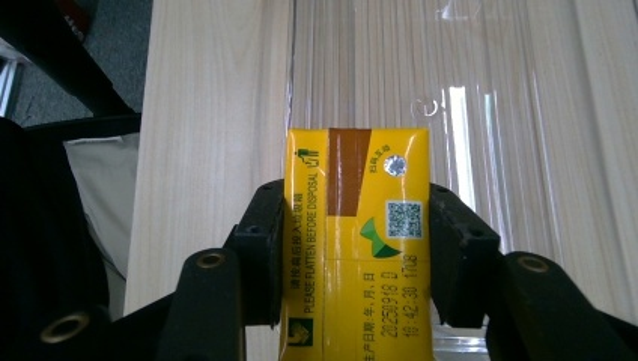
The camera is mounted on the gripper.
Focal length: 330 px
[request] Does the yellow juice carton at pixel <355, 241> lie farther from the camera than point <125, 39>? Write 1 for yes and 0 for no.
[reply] 0
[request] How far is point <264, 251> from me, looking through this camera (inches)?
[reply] approximately 2.6 in
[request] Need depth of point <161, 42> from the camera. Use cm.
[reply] approximately 23.9 cm
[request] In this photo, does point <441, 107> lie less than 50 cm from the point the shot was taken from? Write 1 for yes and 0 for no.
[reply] 1
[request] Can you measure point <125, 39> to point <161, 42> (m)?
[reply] approximately 0.966 m
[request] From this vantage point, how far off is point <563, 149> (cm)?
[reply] approximately 20.5 cm
